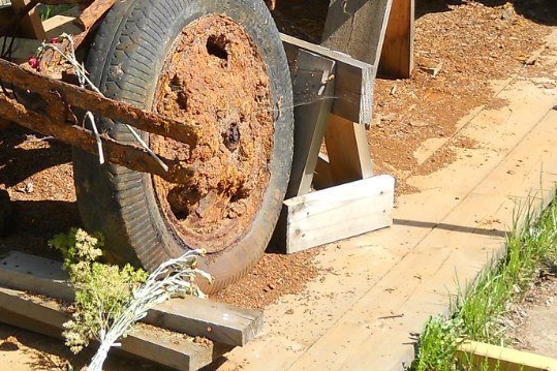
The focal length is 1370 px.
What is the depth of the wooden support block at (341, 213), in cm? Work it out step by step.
Edges: (276, 228), (394, 196)
True size ≈ 41.7 cm
Apparent size = √((394 − 276)² + (228 − 196)²) = 122 px
Distance = focal length × true size ÷ apparent size = 1370 × 41.7 ÷ 122 = 468.3 cm
